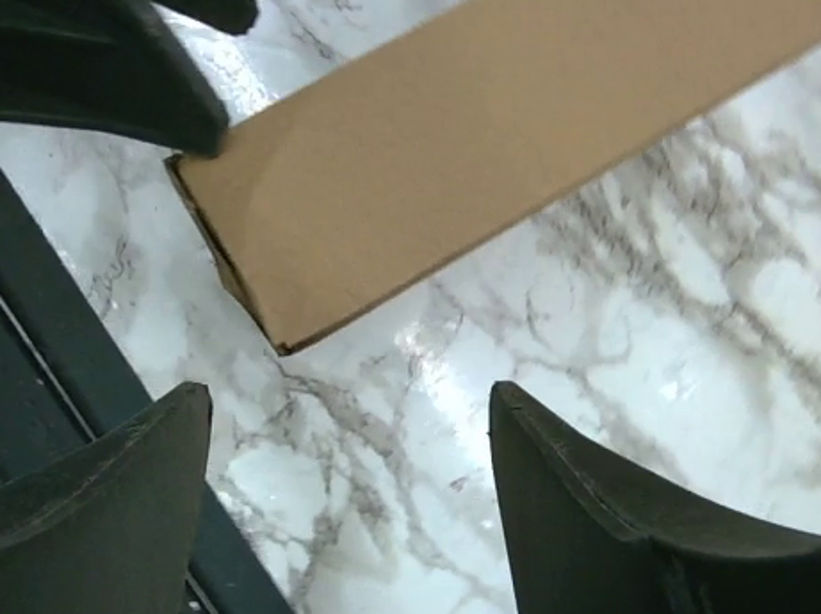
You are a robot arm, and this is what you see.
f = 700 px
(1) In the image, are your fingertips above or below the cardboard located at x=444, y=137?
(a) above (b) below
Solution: b
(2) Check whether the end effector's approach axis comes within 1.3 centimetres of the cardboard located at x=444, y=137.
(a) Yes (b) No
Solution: b
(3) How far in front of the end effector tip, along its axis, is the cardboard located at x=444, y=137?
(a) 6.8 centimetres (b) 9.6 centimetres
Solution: a
